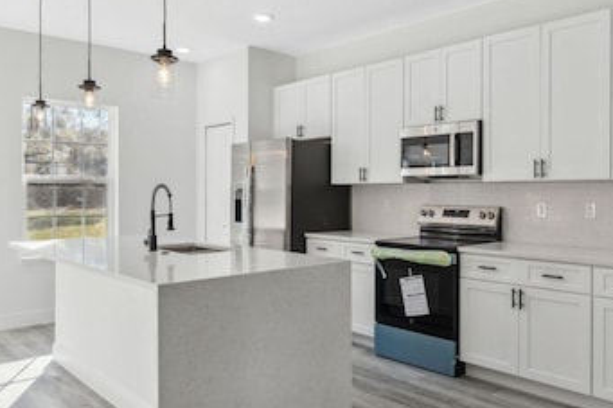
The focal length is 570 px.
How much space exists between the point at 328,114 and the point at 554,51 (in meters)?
2.27

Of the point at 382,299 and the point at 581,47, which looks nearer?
the point at 581,47

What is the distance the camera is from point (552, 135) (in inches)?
141

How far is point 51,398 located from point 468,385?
2.63 metres

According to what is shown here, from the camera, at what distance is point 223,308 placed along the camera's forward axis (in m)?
2.62

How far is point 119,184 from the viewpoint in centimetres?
612

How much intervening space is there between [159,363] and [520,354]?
7.24 ft

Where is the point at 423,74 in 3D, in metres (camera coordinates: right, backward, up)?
(0.94, -4.43, 1.03)

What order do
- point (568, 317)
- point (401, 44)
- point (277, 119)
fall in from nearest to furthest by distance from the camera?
point (568, 317), point (401, 44), point (277, 119)

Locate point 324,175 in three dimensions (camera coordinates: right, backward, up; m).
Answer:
(0.19, -5.34, 0.27)

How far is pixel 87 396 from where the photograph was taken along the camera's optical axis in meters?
3.78

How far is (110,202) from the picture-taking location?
6.15m

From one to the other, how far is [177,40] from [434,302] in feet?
11.8

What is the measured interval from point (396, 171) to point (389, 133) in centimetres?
33

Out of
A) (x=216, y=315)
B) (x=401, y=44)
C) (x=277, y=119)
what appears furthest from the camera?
(x=277, y=119)

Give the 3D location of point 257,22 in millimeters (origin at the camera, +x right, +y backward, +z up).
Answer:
(-407, -5012, 1595)

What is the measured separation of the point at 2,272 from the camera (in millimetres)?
5510

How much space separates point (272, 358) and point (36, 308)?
3.75 metres

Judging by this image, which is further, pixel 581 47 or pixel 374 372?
pixel 374 372

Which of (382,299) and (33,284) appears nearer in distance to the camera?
(382,299)

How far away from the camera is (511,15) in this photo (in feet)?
13.4

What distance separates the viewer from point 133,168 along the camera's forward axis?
20.4ft

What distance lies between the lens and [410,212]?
16.2 ft
